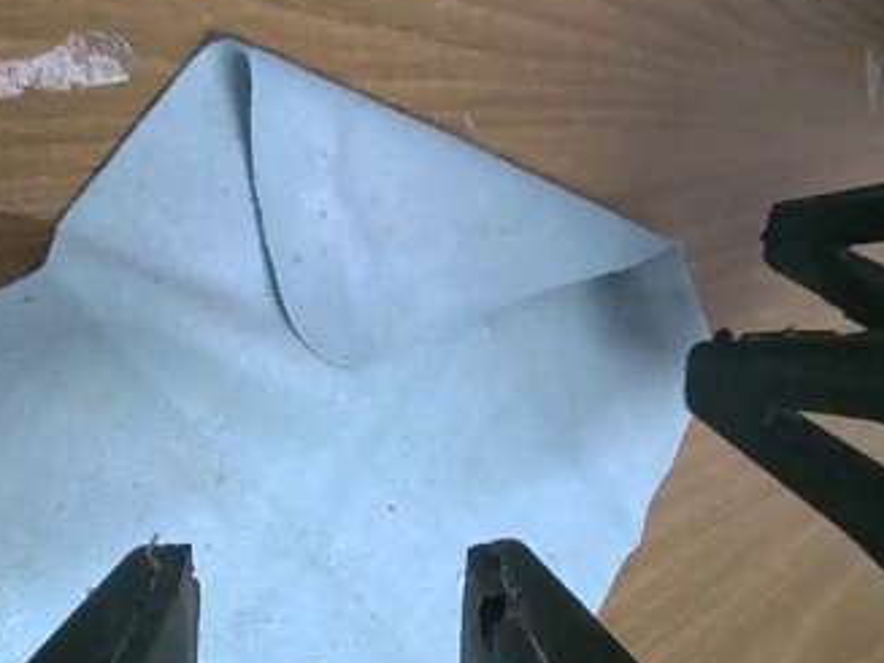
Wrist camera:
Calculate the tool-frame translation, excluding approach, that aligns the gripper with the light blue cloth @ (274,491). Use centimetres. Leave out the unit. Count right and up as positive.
(-0.8, -3.0)
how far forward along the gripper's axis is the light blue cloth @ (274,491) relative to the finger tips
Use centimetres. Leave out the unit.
5.3
